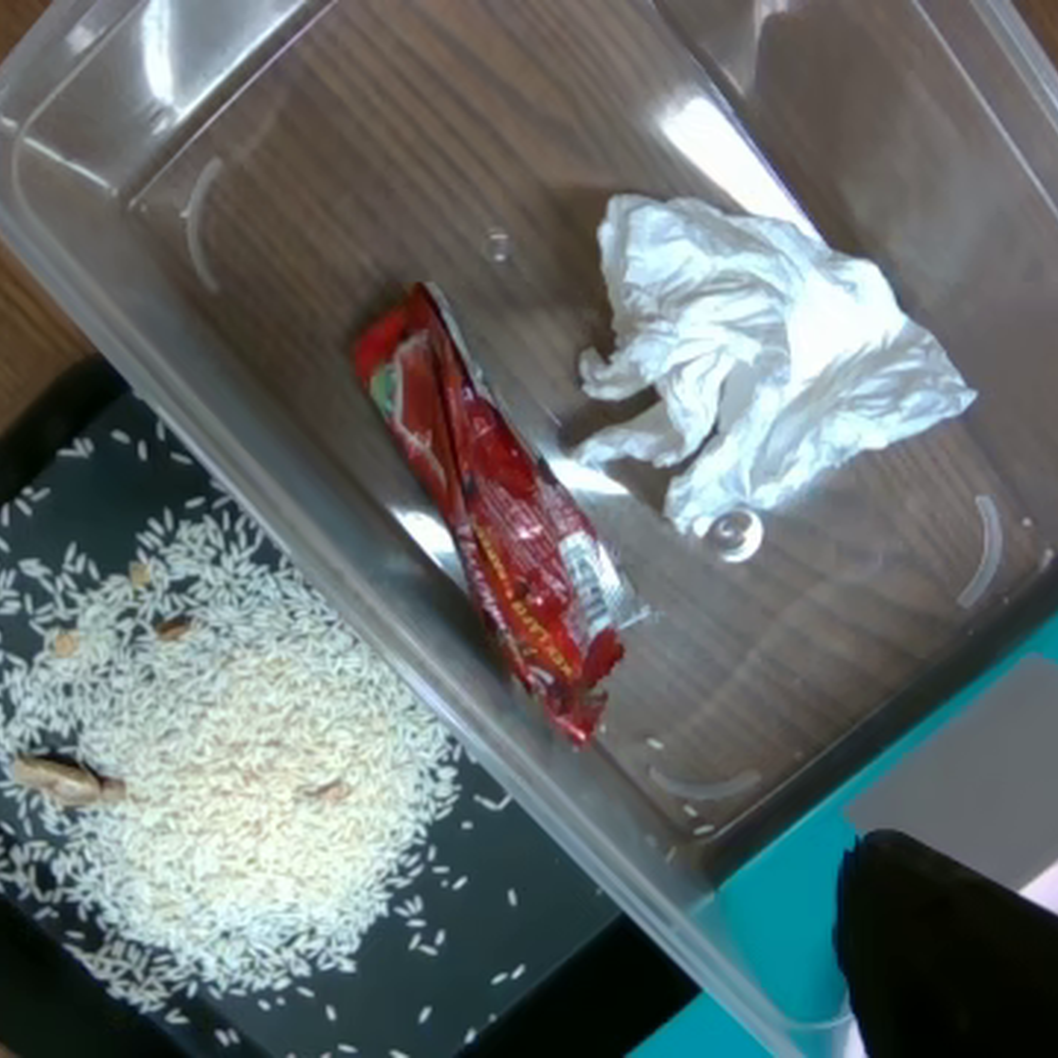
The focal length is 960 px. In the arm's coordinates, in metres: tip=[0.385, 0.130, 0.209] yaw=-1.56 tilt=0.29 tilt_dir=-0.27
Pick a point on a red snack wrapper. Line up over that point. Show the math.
Red snack wrapper: at (545, 583)
Going straight down, the gripper lands at: (343, 585)
Error right in the picture ~ 0.062 m
Error up in the picture ~ -0.015 m
Picture right, in the arm's axes = (cos(yaw), sin(yaw)) = (cos(-1.56), sin(-1.56)) = (0.011, -1.000)
Picture up, in the arm's axes = (-sin(yaw), cos(yaw)) = (1.000, 0.011)
Move = error right * picture right + error up * picture up = 0.062 * (0.011, -1.000) + (-0.015) * (1.000, 0.011) = (-0.014, -0.062) m
Target = tip + move = (0.385, 0.130) + (-0.014, -0.062) = (0.371, 0.068) m
Length of the move = sqrt((-0.014)**2 + (-0.062)**2) = 0.064 m
Lined up already (within 0.02 m)? 0.064 >= 0.02, so no
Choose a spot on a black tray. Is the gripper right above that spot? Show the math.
Black tray: at (603, 988)
Going straight down, the gripper lands at: (343, 585)
Error right in the picture ~ 0.094 m
Error up in the picture ~ -0.165 m
Picture right, in the arm's axes = (cos(yaw), sin(yaw)) = (cos(-1.56), sin(-1.56)) = (0.011, -1.000)
Picture up, in the arm's axes = (-sin(yaw), cos(yaw)) = (1.000, 0.011)
Move = error right * picture right + error up * picture up = 0.094 * (0.011, -1.000) + (-0.165) * (1.000, 0.011) = (-0.164, -0.096) m
Target = tip + move = (0.385, 0.130) + (-0.164, -0.096) = (0.221, 0.034) m
Length of the move = sqrt((-0.164)**2 + (-0.096)**2) = 0.190 m
Lined up (within 0.02 m)? 0.190 >= 0.02, so no
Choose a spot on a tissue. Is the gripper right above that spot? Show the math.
Tissue: at (792, 368)
Going straight down, the gripper lands at: (343, 585)
Error right in the picture ~ 0.117 m
Error up in the picture ~ 0.050 m
Picture right, in the arm's axes = (cos(yaw), sin(yaw)) = (cos(-1.56), sin(-1.56)) = (0.011, -1.000)
Picture up, in the arm's axes = (-sin(yaw), cos(yaw)) = (1.000, 0.011)
Move = error right * picture right + error up * picture up = 0.117 * (0.011, -1.000) + 0.050 * (1.000, 0.011) = (0.051, -0.116) m
Target = tip + move = (0.385, 0.130) + (0.051, -0.116) = (0.436, 0.014) m
Length of the move = sqrt(0.051**2 + (-0.116)**2) = 0.127 m
Lined up (within 0.02 m)? 0.127 >= 0.02, so no
